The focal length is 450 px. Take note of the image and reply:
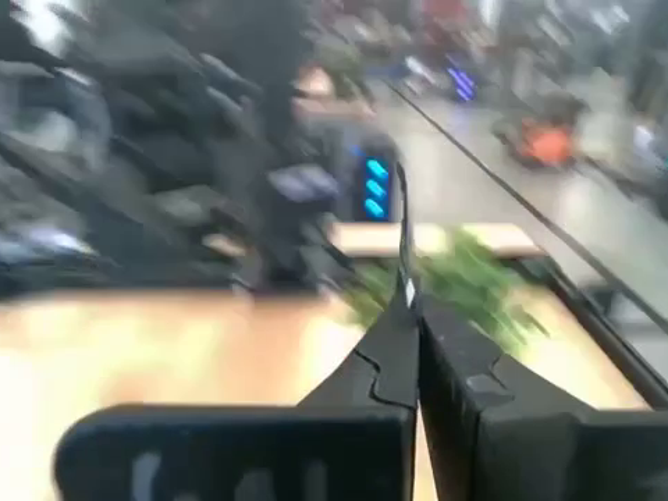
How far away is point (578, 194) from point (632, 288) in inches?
53.66

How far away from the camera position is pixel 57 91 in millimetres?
501

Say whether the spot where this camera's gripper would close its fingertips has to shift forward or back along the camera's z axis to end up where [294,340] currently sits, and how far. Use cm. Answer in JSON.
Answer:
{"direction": "forward", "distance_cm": 39.6}

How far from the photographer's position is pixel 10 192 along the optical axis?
53.6 cm

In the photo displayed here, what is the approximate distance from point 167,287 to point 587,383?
506 millimetres

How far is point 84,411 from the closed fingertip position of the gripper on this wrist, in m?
0.41

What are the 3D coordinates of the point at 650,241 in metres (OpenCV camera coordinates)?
(1.945, -0.055, 2.617)

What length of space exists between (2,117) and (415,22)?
4823 millimetres

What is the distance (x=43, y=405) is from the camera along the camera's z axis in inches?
16.46

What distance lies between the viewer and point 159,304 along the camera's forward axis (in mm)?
564

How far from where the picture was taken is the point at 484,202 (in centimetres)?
308.2

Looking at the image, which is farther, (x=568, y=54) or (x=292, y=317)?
(x=568, y=54)

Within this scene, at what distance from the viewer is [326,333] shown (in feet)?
1.70

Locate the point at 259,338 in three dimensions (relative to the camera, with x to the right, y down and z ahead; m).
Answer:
(-0.082, 0.098, 0.507)

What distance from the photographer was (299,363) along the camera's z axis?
0.47 meters

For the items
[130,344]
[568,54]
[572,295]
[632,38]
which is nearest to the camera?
[130,344]

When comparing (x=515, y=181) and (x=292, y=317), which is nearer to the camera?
(x=292, y=317)

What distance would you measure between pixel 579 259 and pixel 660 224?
92.7cm

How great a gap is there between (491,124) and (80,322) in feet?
15.54

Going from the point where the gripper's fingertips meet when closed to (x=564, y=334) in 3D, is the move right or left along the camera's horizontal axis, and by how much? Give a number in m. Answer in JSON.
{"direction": "right", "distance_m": 0.259}

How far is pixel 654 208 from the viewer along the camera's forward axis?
120.47 inches

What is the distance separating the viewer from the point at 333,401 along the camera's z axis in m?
0.06

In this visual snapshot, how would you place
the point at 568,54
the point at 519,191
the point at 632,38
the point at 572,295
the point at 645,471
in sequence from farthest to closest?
the point at 568,54 > the point at 632,38 > the point at 519,191 > the point at 572,295 > the point at 645,471

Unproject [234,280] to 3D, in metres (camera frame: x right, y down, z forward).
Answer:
(-0.127, 0.038, 0.591)

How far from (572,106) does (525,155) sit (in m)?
0.53

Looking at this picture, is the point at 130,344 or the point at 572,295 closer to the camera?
the point at 130,344

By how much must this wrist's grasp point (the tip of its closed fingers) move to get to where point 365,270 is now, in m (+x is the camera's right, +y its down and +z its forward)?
(0.026, 0.009, 0.507)
